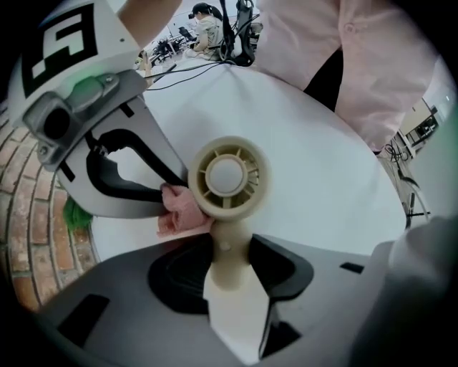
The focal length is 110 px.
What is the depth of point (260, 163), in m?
0.064
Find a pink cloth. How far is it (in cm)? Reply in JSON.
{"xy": [184, 216], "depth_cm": 6.7}
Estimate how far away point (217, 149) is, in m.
0.076
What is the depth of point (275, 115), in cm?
14.2
